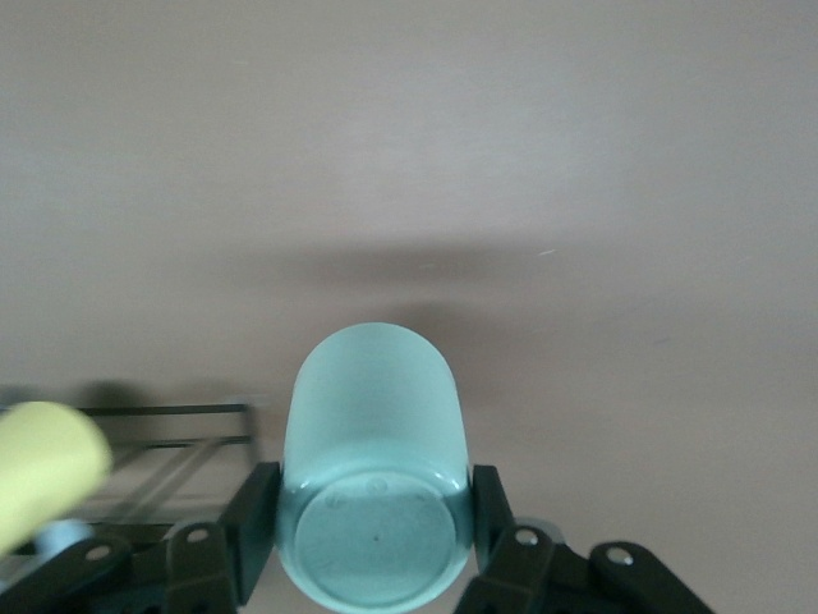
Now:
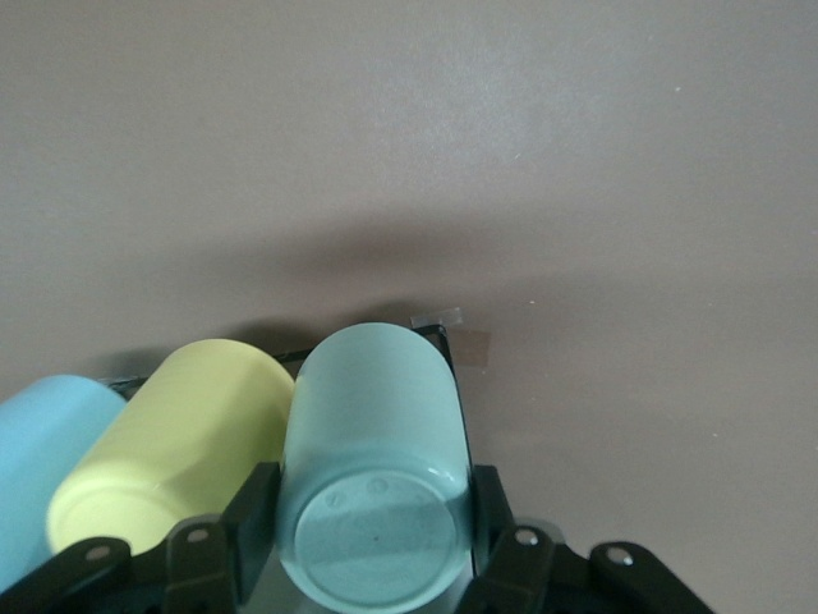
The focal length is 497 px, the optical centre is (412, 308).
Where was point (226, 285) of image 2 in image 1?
[93, 354]
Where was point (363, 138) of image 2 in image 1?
[200, 268]
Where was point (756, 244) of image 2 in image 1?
[480, 386]
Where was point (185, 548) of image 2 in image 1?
on the gripper
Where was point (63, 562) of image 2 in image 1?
on the gripper
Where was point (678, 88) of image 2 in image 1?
[425, 269]
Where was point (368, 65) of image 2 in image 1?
[208, 220]
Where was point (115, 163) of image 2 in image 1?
[22, 256]
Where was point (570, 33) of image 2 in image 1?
[350, 221]
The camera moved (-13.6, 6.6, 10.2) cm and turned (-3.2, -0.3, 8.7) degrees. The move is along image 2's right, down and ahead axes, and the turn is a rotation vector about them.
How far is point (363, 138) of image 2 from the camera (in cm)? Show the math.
Match in image 1: (200, 268)
Lens distortion: small
Without the rotation = (200, 268) rotated by (3.2, 0.3, -8.7) degrees = (196, 273)
Disparity in x = 196 − 363 = -167 px
Pixels from centre = 196 − 412 = -216 px
Depth = (focal length × move right − pixels from centre × move ahead) ÷ disparity = (497 × (-13.6) − (-216) × 10.2) ÷ (-167) = (-6759.2 − (-2203.2)) ÷ (-167) = -4556 ÷ (-167) = 27.3 cm
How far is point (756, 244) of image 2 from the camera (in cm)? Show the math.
Match in image 1: (480, 386)
Lens distortion: small
Without the rotation = (480, 386) rotated by (3.2, 0.3, -8.7) degrees = (491, 347)
Disparity in x = 491 − 756 = -265 px
Pixels from centre = 491 − 412 = 79 px
Depth = (focal length × move right − pixels from centre × move ahead) ÷ disparity = (497 × (-13.6) − 79 × 10.2) ÷ (-265) = (-6759.2 − 805.8) ÷ (-265) = -7565 ÷ (-265) = 28.5 cm
